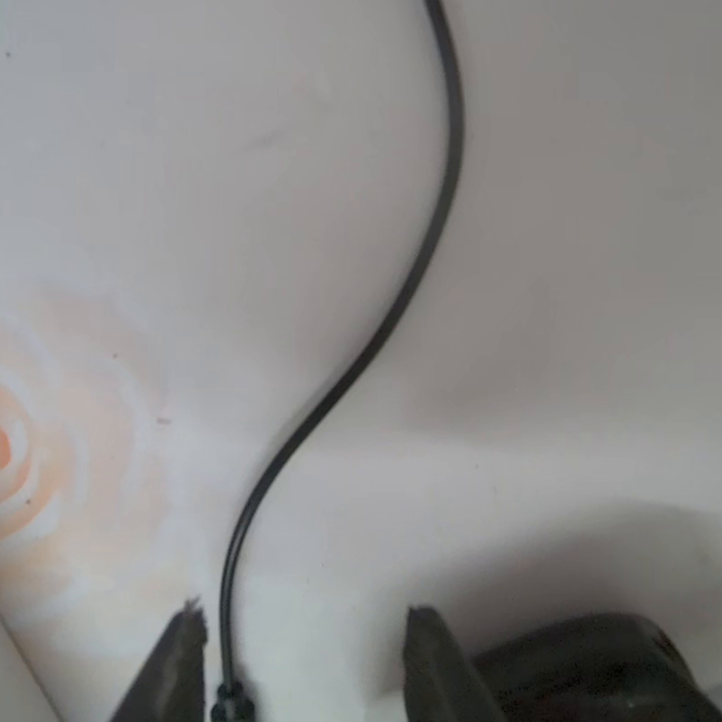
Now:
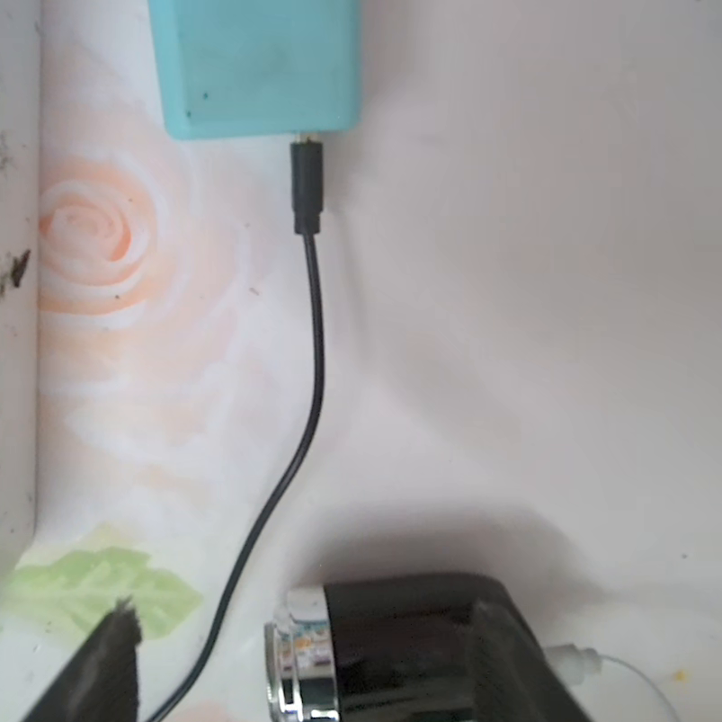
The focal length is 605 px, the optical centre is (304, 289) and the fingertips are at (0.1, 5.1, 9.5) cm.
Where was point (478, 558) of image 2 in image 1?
[586, 587]
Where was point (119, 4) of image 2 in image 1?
out of view
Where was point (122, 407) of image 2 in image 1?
[99, 605]
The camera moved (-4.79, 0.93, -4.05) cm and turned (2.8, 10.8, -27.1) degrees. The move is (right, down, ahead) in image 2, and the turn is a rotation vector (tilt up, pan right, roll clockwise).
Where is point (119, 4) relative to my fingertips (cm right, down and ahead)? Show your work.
Same point in image 1: out of view, so can't triangulate
Depth by eye ~ 14.1 cm
Right of the camera ~ -4.3 cm
Down from the camera ~ -6.2 cm
From the fingertips = (right, down, depth) - fingertips = (-4.3, -6.2, 14.1) - (0.1, 5.1, 9.5) = (-4.4, -11.3, 4.6) cm
Would the fingertips close on that exact spot? no
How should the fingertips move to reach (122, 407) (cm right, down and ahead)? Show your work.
Same point in image 1: (99, 605)
Lens distortion: small
Corrected for the turn = (99, 605) rotated by (-2.8, -10.8, 27.1) degrees = (-194, 505)
Shift in x = -194 - 122 = -316 px
Pixels from centre = -194 - 304 = -498 px
Depth = (focal length * move right - pixels from centre * move ahead) / shift = (605 * (-4.79) - (-498) * (-4.05)) / (-316) = (-2897.95 - 2016.9) / (-316) = -4914.85 / (-316) = 15.6 cm
Right of the camera ~ -4.7 cm
Down from the camera ~ 2.8 cm
From the fingertips = (right, down, depth) - fingertips = (-4.7, 2.8, 15.6) - (0.1, 5.1, 9.5) = (-4.8, -2.3, 6.1) cm
Would the fingertips close on that exact spot? no
